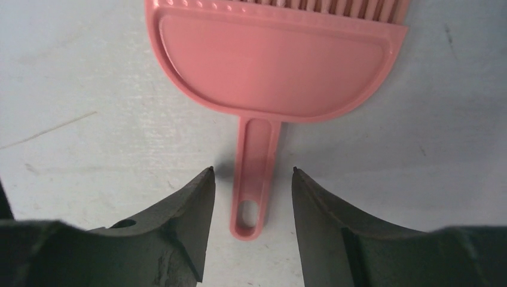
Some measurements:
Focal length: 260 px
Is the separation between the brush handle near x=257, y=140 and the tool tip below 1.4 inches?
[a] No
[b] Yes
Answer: [b]
